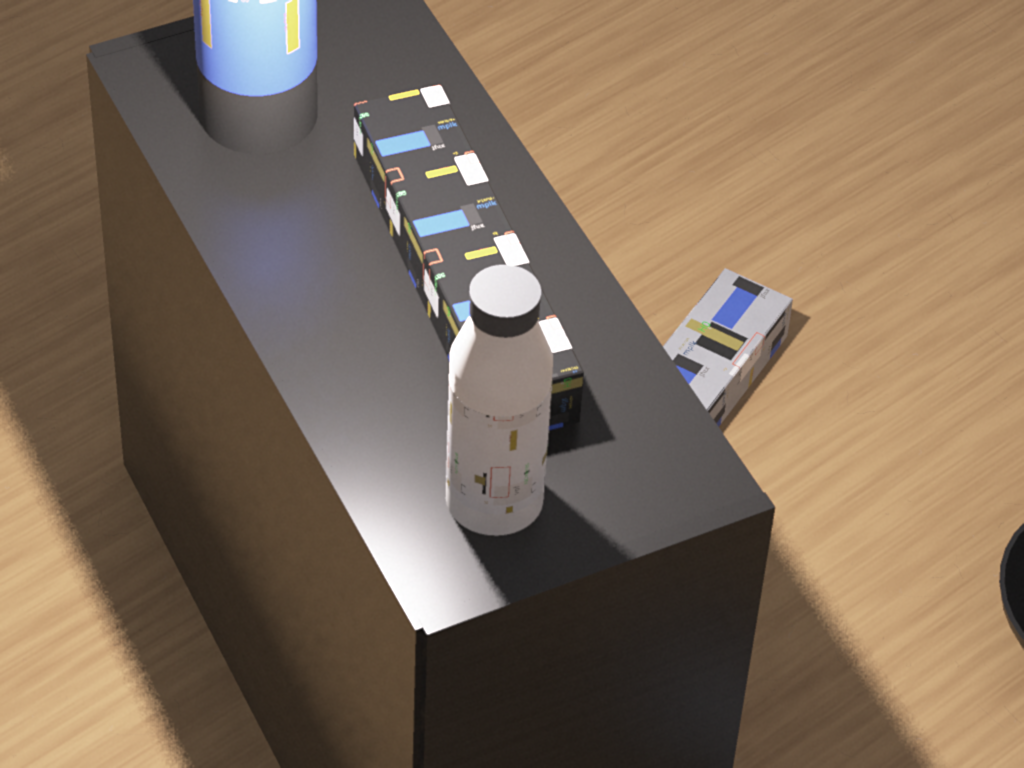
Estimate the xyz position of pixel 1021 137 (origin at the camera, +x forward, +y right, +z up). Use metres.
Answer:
(2.013, 0.342, 0.166)

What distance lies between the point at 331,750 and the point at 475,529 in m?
0.23

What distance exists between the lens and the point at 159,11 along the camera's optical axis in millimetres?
2064

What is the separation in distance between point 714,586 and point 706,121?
26.80 inches

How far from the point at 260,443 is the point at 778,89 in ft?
2.25

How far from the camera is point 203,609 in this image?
1.71m

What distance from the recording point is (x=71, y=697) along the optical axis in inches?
66.13

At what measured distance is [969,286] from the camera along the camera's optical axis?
6.295 ft

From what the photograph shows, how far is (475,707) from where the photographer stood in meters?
1.37

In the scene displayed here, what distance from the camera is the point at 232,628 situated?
1.66m

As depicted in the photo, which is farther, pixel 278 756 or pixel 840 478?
pixel 840 478

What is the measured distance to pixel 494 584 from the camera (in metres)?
1.33

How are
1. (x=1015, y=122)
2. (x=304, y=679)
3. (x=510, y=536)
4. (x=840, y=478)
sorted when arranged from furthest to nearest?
1. (x=1015, y=122)
2. (x=840, y=478)
3. (x=304, y=679)
4. (x=510, y=536)

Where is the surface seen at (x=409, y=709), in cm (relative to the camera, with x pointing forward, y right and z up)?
(136.2, -4.7, -14.8)

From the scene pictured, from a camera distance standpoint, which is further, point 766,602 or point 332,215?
point 766,602

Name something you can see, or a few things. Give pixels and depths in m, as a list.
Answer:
- box (448, 221): 1.426 m

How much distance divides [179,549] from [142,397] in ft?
0.32

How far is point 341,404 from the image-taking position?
139.5cm
